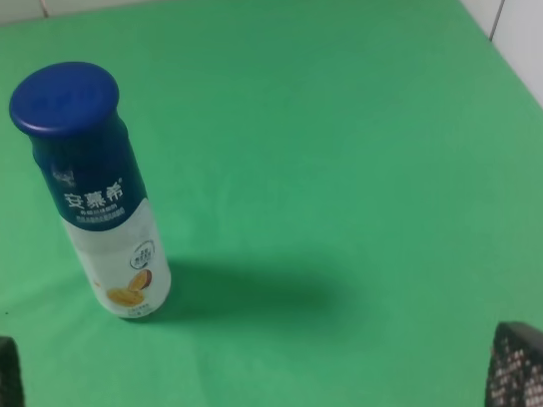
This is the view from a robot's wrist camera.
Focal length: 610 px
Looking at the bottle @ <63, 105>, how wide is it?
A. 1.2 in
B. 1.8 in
B

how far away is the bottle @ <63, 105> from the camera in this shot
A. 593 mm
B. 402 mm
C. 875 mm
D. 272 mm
D

